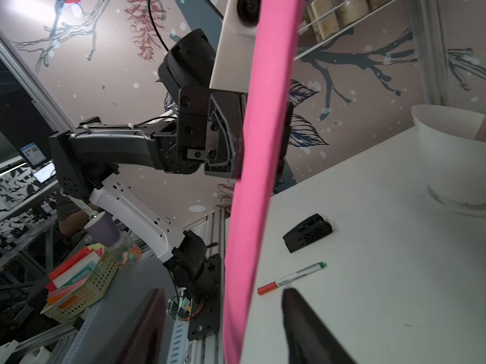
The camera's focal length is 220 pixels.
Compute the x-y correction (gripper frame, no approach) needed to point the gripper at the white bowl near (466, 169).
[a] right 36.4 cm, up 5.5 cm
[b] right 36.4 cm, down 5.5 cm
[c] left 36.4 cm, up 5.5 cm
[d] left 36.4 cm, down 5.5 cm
[b]

